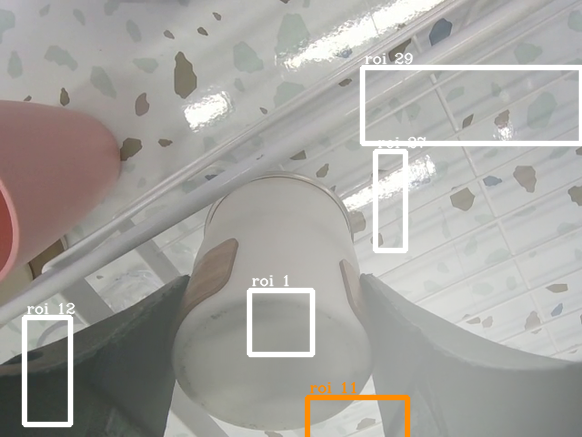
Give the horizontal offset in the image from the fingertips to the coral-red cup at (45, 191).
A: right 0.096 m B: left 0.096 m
B
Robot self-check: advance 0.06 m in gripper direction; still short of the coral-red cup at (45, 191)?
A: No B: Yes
A
